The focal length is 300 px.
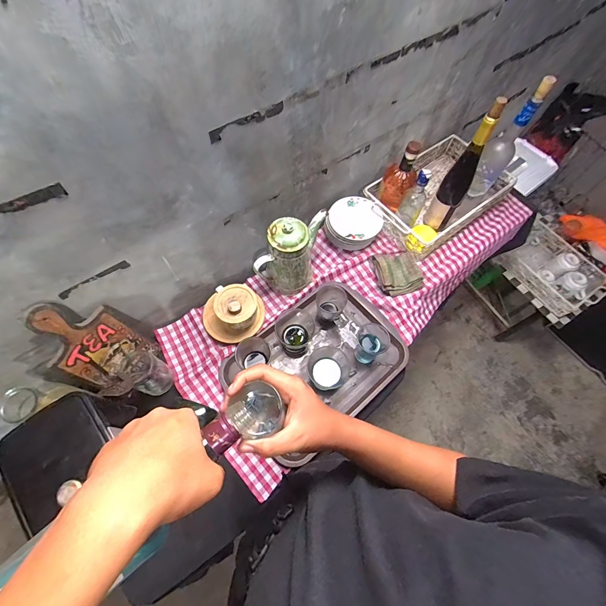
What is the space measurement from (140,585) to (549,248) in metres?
1.804

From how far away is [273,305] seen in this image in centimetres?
83.5

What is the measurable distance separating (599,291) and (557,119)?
0.783 meters

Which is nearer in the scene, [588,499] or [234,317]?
[588,499]

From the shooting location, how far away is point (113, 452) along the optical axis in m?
0.221

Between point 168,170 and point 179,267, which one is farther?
point 179,267

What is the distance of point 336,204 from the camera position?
0.861 metres

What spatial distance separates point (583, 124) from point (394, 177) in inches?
44.05

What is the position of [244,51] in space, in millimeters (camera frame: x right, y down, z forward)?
(-83, -356, 427)

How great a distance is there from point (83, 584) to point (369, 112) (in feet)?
2.751

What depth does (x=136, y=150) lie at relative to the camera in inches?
17.11

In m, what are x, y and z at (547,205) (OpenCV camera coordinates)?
(1.183, -0.470, 1.458)

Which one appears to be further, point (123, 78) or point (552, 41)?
point (552, 41)

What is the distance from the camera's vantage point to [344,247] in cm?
89.1

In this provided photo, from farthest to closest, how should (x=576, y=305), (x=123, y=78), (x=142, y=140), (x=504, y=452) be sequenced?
(x=504, y=452)
(x=576, y=305)
(x=142, y=140)
(x=123, y=78)

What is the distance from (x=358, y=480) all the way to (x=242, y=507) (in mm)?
392

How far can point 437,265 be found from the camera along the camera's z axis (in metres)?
0.867

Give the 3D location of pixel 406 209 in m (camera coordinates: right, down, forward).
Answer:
(0.298, -0.269, 0.871)

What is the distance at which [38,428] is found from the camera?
0.448 metres

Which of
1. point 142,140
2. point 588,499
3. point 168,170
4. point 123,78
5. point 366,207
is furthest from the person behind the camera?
point 366,207

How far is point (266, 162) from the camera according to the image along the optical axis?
0.610 m

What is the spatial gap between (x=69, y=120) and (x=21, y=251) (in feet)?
0.690

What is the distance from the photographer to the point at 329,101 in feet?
1.954
